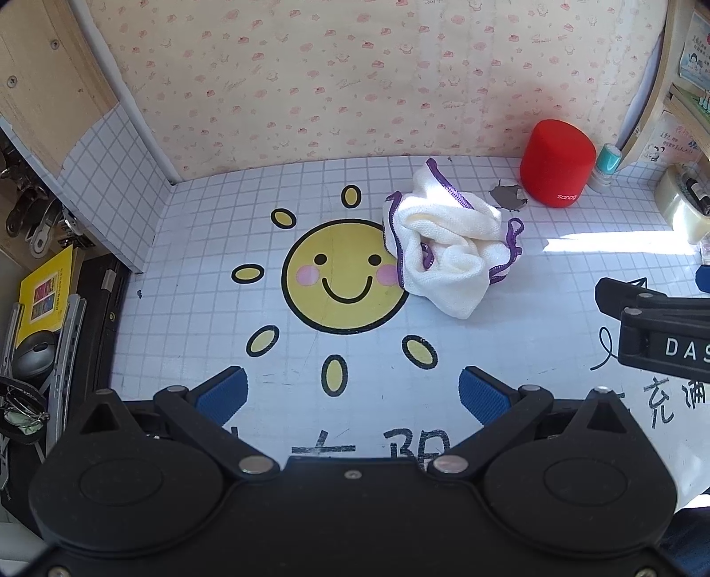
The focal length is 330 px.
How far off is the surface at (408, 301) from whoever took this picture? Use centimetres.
27.6 cm

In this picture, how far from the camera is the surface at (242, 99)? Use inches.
11.0 in

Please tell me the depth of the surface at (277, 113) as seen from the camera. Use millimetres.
303 mm

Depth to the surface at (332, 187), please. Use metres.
0.344 m

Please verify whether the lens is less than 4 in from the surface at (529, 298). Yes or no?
No

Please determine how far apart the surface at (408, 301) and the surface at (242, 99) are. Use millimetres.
257 mm

